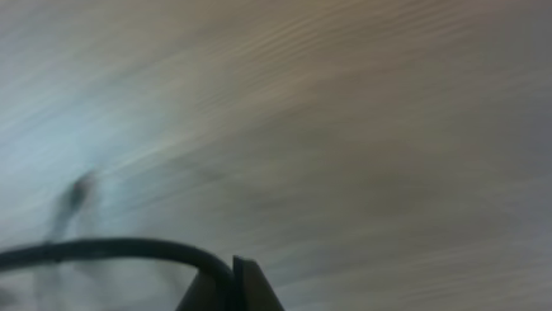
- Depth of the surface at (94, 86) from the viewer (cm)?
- 23.0 cm
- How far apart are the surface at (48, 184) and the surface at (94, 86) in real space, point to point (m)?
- 0.070 m
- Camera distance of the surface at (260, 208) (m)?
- 0.220 m
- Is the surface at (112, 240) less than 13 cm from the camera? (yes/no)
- No
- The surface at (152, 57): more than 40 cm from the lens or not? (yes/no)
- No
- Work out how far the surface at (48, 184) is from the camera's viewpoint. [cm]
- 24.5 cm
